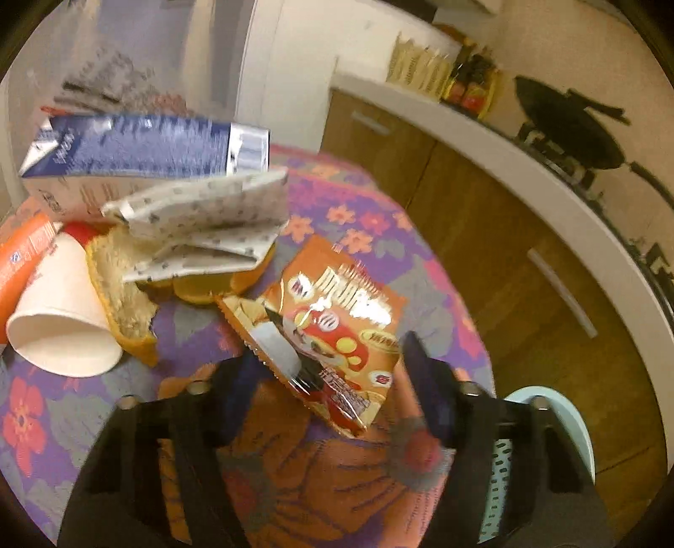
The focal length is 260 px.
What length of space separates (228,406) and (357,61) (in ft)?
2.59

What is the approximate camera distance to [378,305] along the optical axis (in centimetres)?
15.2

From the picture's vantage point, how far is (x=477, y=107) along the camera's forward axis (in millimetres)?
664

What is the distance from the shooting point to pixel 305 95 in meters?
0.57

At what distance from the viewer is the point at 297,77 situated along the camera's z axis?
0.52 m

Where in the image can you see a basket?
(577, 426)

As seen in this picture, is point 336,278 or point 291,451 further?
point 336,278

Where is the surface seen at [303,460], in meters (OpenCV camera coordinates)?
(-0.014, 0.083, 0.093)

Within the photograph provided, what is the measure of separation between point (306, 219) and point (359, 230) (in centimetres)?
4.5

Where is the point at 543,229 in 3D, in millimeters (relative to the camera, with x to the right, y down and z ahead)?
(261, -57, 246)

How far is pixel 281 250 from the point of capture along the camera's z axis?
0.592 feet

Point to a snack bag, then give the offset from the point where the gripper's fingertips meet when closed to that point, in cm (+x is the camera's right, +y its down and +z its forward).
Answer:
(337, 329), offset (-0.1, -0.6, 1.1)

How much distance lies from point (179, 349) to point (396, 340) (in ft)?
0.39

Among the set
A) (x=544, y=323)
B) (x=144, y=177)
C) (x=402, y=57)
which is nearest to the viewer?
(x=144, y=177)

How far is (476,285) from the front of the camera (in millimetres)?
364

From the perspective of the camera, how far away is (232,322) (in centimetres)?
10.8

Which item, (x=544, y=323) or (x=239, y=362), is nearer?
(x=239, y=362)

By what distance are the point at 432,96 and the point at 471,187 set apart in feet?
1.66

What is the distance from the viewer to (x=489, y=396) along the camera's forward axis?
7.0 centimetres
